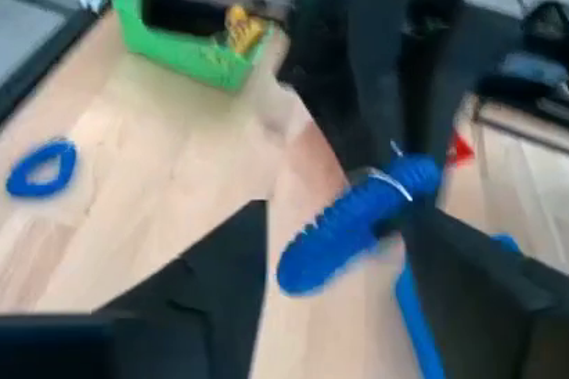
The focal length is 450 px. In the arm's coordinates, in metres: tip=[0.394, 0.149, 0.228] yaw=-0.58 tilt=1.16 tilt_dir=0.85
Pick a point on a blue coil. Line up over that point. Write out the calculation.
Blue coil: pixel (337, 237)
Going straight down, the gripper lands at: (338, 227)
Offset right in the picture ≈ 0.000 m
Offset up in the picture ≈ -0.002 m
Picture right, in the arm's axes = (cos(yaw), sin(yaw)) = (cos(-0.58), sin(-0.58)) = (0.836, -0.548)
Picture up, in the arm's axes = (-sin(yaw), cos(yaw)) = (0.548, 0.836)
Move = offset right * picture right + offset up * picture up = 0.000 * (0.836, -0.548) + (-0.002) * (0.548, 0.836) = (-0.001, -0.002) m
New position = tip + move = (0.394, 0.149) + (-0.001, -0.002) = (0.393, 0.147) m
Distance to move = sqrt((-0.001)^2 + (-0.002)^2) = 0.002 m
Lined up before the move (within 0.02 m)? 0.002 < 0.02, so yes
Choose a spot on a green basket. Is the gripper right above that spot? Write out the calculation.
Green basket: pixel (188, 54)
Going straight down, the gripper lands at: (338, 227)
Offset right in the picture ≈ -0.069 m
Offset up in the picture ≈ 0.329 m
Picture right, in the arm's axes = (cos(yaw), sin(yaw)) = (cos(-0.58), sin(-0.58)) = (0.836, -0.548)
Picture up, in the arm's axes = (-sin(yaw), cos(yaw)) = (0.548, 0.836)
Move = offset right * picture right + offset up * picture up = -0.069 * (0.836, -0.548) + 0.329 * (0.548, 0.836) = (0.123, 0.313) m
New position = tip + move = (0.394, 0.149) + (0.123, 0.313) = (0.517, 0.462) m
Distance to move = sqrt(0.123^2 + 0.313^2) = 0.336 m
Lined up (within 0.02 m)? 0.336 >= 0.02, so no
